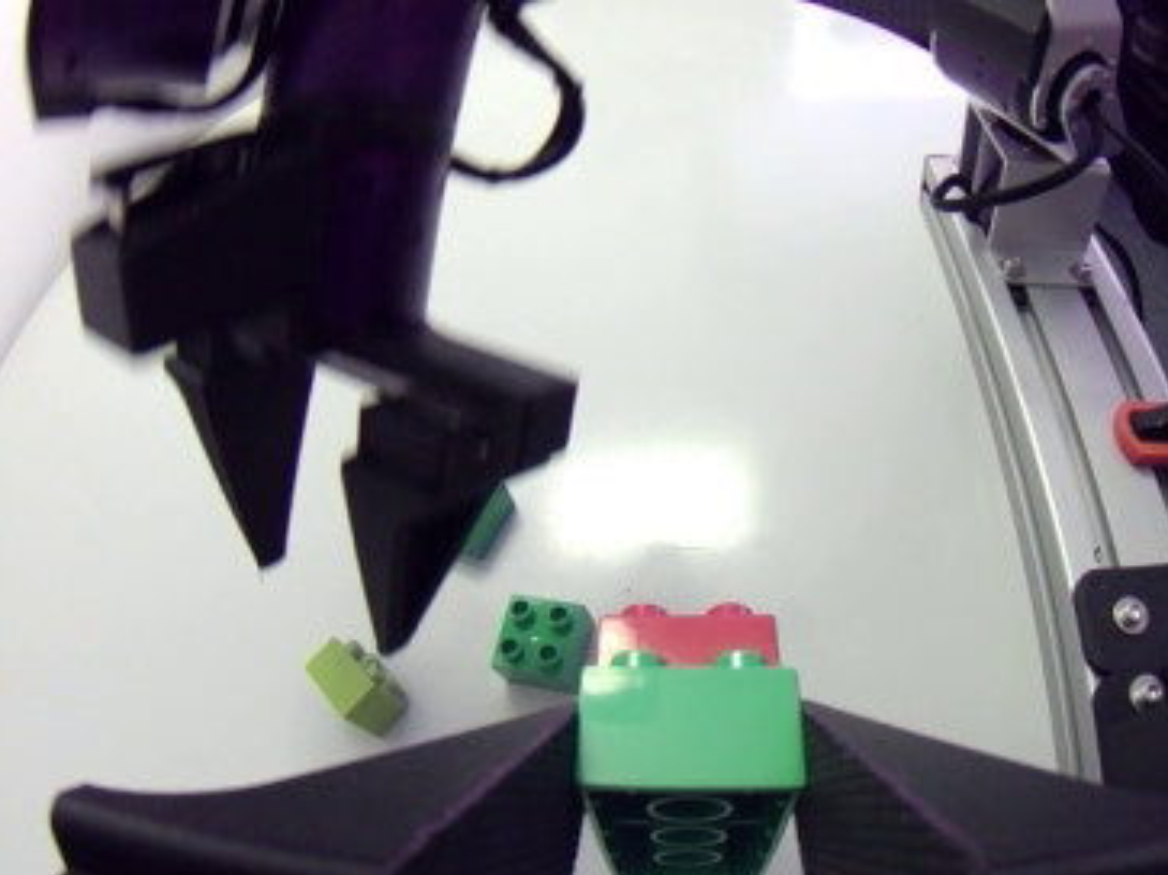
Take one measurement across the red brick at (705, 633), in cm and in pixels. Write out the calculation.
Real span ≈ 3.3 cm
Opposite edges: (596, 633), (777, 633)
Span in pixels = 777 - 596 = 181 px
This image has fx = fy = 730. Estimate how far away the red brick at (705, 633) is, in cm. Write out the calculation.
Distance from the camera = focal length · real span / span in pixels = 730 · 3.3 / 181 = 13.3 cm
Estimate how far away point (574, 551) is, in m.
0.313
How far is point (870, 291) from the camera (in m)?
0.373
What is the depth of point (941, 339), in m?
0.352
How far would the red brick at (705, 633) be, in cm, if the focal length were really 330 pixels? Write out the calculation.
Distance from the camera = focal length · real span / span in pixels = 330 · 3.3 / 181 = 6.0 cm
